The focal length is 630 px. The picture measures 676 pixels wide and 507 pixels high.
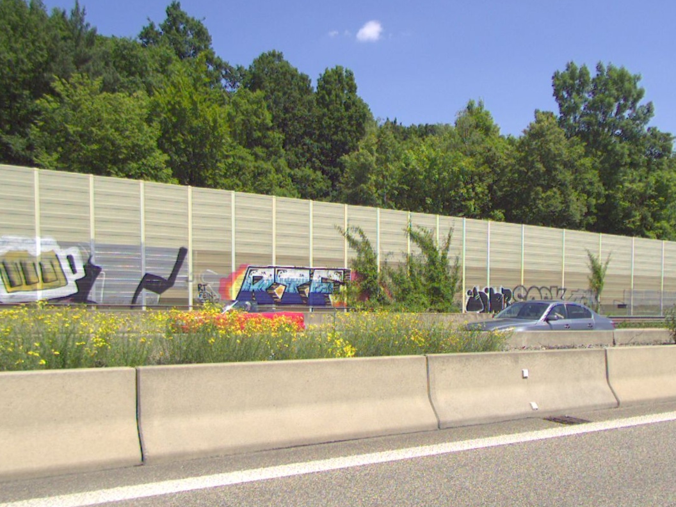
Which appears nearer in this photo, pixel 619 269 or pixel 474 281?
pixel 474 281

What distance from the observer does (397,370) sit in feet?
23.8

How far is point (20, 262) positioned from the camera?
2289cm

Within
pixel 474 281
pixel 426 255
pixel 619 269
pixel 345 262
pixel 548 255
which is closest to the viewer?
pixel 345 262

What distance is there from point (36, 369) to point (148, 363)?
99cm

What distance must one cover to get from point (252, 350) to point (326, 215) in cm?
2371

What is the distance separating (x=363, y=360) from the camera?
7048 mm

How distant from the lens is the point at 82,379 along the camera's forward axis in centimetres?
532

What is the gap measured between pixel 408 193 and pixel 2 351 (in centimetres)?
4615

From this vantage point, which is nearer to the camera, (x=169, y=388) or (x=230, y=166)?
(x=169, y=388)

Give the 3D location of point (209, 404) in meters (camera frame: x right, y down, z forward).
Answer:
(-1.25, 1.41, 5.96)

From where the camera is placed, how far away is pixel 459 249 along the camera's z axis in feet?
117

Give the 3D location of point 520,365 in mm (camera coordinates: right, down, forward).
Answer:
(2421, 1446, 8444)

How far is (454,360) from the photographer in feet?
25.7

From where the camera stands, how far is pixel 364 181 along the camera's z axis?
41921 millimetres

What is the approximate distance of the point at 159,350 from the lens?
6940mm

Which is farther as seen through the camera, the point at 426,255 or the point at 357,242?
the point at 426,255

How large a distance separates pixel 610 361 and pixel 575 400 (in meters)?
1.19

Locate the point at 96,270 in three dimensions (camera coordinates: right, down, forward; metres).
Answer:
(-9.57, 0.64, 24.48)

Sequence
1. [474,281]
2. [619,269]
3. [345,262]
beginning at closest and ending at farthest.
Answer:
[345,262]
[474,281]
[619,269]

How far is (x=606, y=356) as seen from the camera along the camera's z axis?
378 inches

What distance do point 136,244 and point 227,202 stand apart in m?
4.43

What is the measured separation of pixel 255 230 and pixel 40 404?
23363 mm
